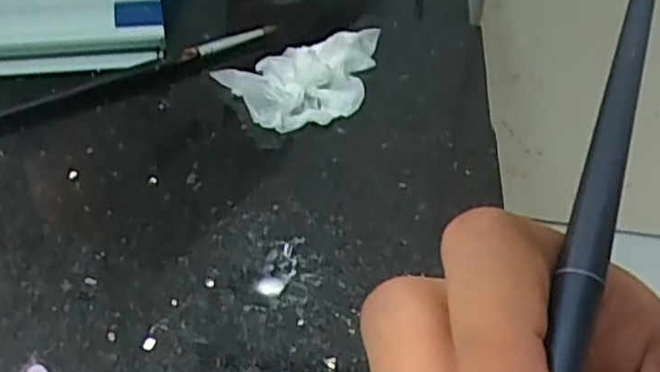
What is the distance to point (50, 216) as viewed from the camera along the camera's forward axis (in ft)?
0.81

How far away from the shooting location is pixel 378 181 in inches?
10.77

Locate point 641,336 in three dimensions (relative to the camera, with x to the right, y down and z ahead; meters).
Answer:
(0.061, 0.029, 0.136)

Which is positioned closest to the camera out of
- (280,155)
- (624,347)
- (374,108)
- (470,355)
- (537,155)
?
(470,355)

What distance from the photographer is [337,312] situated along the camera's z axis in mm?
222

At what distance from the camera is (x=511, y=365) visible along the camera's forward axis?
10.6cm

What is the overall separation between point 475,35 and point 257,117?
14.9 centimetres

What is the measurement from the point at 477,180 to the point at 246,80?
11.0 cm

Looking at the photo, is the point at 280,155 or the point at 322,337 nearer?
the point at 322,337

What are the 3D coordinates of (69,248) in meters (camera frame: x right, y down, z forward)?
(-0.088, 0.021, 0.236)

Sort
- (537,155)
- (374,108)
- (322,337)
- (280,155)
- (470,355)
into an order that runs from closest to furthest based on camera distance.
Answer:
(470,355)
(322,337)
(280,155)
(374,108)
(537,155)

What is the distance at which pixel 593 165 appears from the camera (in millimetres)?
135

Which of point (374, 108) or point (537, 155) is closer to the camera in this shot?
point (374, 108)

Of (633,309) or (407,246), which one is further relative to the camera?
(407,246)

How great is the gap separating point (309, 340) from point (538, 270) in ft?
0.36

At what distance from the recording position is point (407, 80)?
13.14 inches

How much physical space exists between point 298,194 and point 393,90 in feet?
0.29

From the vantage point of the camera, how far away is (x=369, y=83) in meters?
0.33

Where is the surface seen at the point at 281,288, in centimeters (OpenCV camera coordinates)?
(-1.6, 3.4, 22.8)

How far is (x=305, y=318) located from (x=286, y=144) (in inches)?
3.65

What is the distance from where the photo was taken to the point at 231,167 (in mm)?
278

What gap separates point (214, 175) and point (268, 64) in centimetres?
7.6

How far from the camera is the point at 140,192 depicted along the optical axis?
26.1 centimetres
